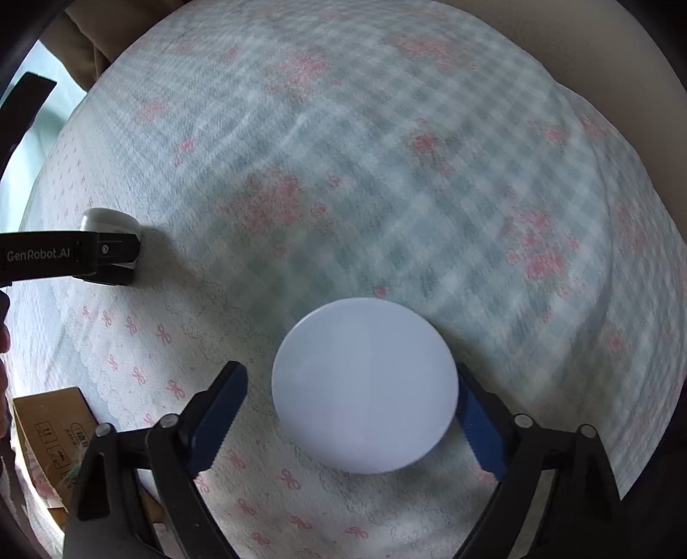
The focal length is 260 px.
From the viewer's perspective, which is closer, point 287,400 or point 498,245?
point 287,400

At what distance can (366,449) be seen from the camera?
8.4cm

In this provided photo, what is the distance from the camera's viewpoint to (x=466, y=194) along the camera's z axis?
11.8cm

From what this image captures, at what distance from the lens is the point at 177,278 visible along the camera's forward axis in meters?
0.142

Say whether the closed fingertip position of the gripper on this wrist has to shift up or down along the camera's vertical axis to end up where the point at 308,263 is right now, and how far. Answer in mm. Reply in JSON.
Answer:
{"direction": "up", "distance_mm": 52}

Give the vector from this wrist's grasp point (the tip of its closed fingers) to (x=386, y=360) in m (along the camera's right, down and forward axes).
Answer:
(0.013, -0.015, -0.044)

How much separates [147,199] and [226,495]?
0.222m

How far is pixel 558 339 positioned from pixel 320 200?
14.6 cm

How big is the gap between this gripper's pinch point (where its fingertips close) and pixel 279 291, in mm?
51

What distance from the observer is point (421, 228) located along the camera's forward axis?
12.1 cm

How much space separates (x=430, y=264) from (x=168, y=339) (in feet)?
0.535

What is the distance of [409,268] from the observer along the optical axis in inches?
4.80

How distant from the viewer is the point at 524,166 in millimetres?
113

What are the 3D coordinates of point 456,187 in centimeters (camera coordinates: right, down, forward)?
(5.8, -5.5, 11.9)

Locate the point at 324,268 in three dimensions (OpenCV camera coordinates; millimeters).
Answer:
(-9, -13, 129)

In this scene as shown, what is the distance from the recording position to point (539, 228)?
11.0 cm

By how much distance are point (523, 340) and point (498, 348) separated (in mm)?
15

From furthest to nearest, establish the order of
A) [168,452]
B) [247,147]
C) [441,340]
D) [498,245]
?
[247,147] > [498,245] > [441,340] > [168,452]

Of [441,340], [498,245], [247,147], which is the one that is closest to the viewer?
[441,340]

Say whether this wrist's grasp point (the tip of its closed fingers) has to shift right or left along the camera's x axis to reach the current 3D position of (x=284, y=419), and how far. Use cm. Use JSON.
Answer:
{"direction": "left", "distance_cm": 2.3}

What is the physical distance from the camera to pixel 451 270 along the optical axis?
0.118 meters

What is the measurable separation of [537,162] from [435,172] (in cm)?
7.1

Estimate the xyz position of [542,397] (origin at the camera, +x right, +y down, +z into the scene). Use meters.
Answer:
(0.105, 0.054, 0.101)

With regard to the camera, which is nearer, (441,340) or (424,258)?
(441,340)

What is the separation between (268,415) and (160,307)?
0.099 metres

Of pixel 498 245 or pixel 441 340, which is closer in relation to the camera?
pixel 441 340

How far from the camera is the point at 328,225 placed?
5.06 inches
